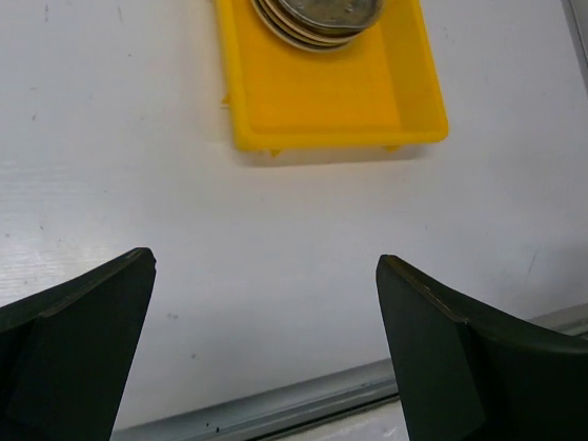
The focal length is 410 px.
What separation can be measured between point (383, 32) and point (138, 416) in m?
0.50

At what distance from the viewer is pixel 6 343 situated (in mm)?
70

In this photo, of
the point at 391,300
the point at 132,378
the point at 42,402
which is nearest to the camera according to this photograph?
the point at 42,402

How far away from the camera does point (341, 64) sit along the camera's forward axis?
0.49m

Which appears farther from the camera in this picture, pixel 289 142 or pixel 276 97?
pixel 276 97

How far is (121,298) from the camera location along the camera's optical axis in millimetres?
121

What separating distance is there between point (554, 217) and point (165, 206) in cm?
54.9

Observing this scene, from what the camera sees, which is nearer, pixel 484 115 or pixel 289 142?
pixel 289 142

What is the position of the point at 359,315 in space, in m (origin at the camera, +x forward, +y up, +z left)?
(0.445, -0.101, -0.069)

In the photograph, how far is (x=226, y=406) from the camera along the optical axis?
14.83 inches

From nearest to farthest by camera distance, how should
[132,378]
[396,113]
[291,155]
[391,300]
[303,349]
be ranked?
1. [391,300]
2. [132,378]
3. [303,349]
4. [291,155]
5. [396,113]

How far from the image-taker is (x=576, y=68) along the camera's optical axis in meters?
0.70

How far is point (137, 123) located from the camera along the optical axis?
380mm

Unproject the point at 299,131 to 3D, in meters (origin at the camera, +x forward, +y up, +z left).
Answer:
(0.451, 0.098, -0.005)

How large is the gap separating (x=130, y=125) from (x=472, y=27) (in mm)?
512

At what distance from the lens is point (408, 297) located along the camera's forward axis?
0.11m

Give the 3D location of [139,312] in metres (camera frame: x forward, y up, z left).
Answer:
(0.138, -0.031, 0.052)

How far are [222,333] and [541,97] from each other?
1.966ft

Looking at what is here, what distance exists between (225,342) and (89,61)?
0.947 feet

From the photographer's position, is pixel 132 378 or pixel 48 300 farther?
pixel 132 378

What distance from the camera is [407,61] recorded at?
493 mm

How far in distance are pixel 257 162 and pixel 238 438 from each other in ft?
0.86

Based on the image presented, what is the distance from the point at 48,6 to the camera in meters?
0.36
